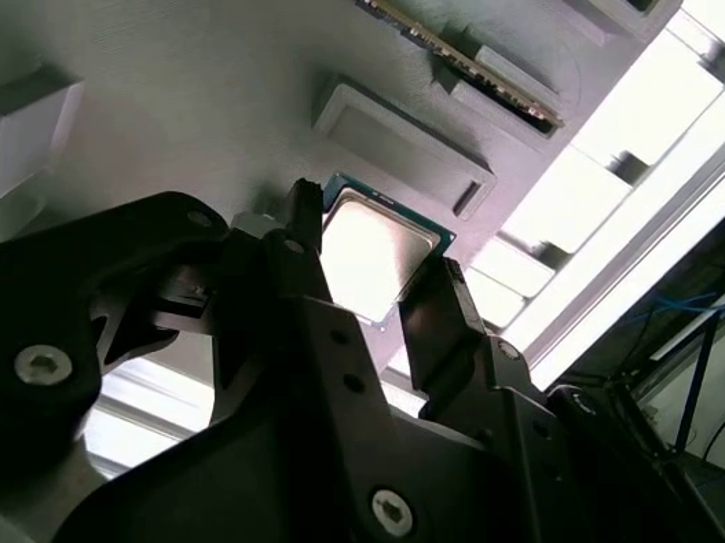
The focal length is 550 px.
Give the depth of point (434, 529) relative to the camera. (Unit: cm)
6.5 cm
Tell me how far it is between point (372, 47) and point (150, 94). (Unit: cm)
7.0 cm
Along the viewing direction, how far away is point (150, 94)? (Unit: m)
0.166 m
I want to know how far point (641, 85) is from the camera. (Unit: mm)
179 mm
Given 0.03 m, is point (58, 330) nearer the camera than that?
Nope
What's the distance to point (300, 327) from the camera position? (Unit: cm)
8.7 cm
